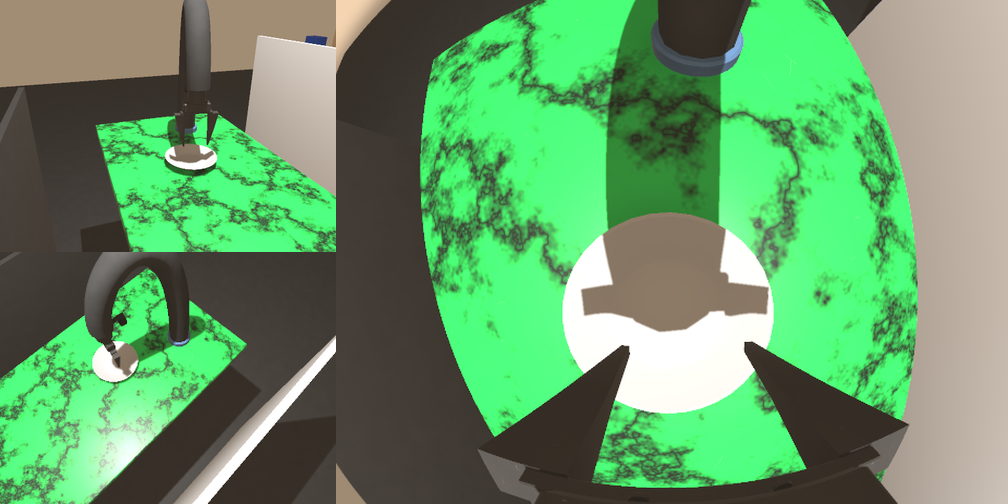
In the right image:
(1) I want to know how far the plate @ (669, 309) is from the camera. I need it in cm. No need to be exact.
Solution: 22 cm.
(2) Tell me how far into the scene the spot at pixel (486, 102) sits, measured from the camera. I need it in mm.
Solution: 207 mm.
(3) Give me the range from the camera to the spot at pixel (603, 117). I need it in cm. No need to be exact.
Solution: 21 cm.
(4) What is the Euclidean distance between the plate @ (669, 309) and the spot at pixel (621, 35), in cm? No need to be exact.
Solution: 28 cm.
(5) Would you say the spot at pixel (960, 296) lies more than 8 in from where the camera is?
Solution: Yes.
